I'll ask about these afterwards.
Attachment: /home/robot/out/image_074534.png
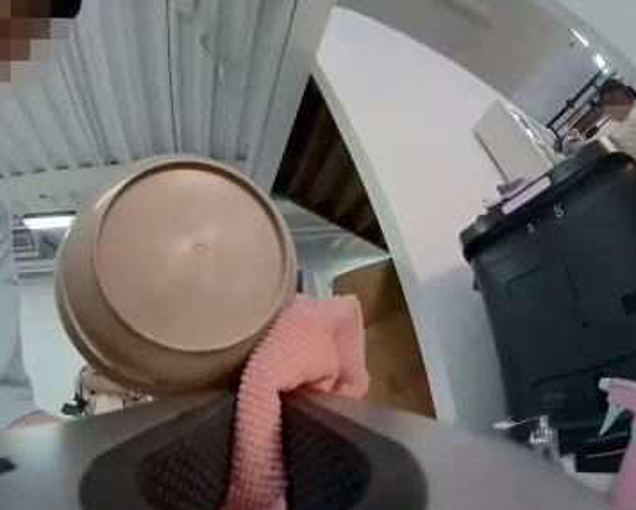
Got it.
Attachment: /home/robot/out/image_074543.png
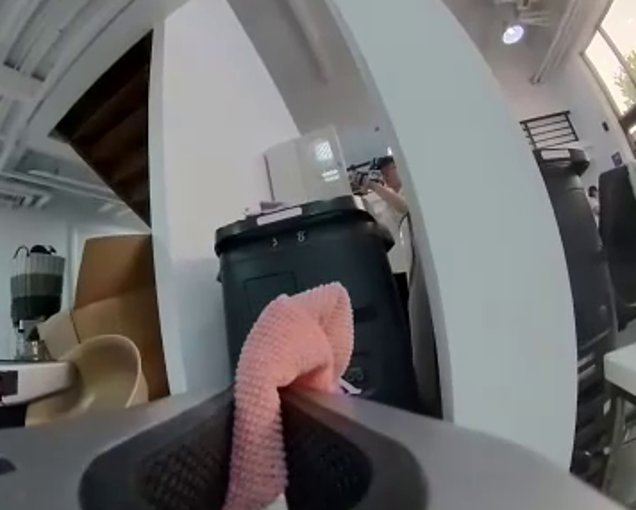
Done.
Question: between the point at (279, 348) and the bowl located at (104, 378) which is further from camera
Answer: Of the pair the point at (279, 348) and the bowl located at (104, 378), the one farther out is the bowl located at (104, 378).

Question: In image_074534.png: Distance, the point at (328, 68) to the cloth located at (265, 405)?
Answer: A string stretched from the point at (328, 68) to the cloth located at (265, 405) would measure 1.72 m.

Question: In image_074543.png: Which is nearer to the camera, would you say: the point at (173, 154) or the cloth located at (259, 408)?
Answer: Depth-wise, of the point at (173, 154) and the cloth located at (259, 408), the nearer is the cloth located at (259, 408).

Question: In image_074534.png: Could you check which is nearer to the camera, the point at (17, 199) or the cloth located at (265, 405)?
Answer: Out of the point at (17, 199) and the cloth located at (265, 405), closest to the camera is the cloth located at (265, 405).

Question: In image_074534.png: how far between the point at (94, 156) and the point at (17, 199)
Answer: The estimated distance from the point at (17, 199) to the point at (94, 156) is 1.08 m.

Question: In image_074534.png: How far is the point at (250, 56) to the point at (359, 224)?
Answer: A straight line from the point at (250, 56) to the point at (359, 224) would be 1.80 m long.

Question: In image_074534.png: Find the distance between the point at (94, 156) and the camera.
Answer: The estimated depth of the point at (94, 156) from the camera is 1.74 m.

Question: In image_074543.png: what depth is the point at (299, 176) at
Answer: The distance between the lens and the point at (299, 176) is 1.86 m.

